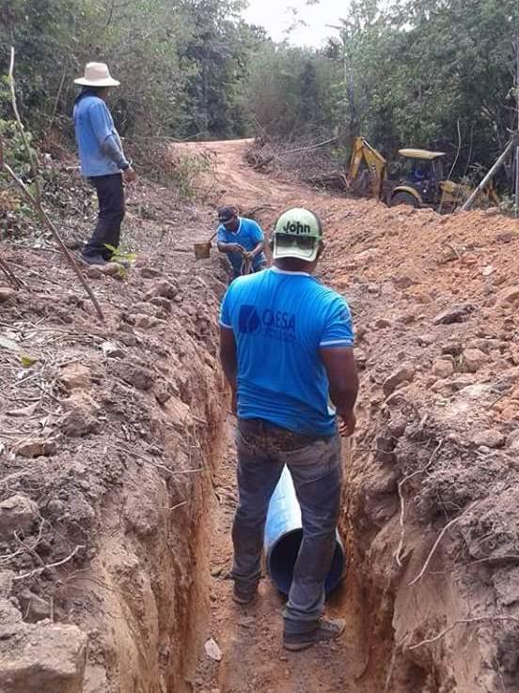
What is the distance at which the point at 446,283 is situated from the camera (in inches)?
279

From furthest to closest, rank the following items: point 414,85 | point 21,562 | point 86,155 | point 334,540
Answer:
point 414,85, point 86,155, point 334,540, point 21,562

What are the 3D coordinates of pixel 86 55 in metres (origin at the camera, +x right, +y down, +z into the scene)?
(-3.35, -5.65, 13.56)

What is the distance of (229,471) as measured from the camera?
632 cm

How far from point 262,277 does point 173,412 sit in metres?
1.57

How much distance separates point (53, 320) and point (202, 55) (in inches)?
1011

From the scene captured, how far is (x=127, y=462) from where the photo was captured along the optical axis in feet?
12.0

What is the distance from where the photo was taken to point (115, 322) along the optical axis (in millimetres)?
5598

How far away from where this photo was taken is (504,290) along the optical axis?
5805 mm

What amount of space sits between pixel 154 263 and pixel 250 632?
518cm

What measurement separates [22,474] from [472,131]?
1734 cm

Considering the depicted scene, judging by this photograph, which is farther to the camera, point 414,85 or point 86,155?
point 414,85

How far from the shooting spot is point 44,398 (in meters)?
3.90

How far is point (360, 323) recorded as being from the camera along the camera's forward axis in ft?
22.6

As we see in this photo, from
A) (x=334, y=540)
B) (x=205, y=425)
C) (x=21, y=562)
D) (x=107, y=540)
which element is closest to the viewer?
(x=21, y=562)

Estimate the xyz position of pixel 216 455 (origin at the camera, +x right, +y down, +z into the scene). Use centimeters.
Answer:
(-39, 99, 633)

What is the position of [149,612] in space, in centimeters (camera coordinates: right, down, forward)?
(-50, 121, 317)

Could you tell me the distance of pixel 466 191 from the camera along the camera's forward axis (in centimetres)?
1497

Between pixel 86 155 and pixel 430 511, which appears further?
pixel 86 155

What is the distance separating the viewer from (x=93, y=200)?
411 inches

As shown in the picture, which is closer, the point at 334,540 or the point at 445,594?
the point at 445,594

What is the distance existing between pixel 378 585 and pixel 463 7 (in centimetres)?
1650

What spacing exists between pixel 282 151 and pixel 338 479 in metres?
20.9
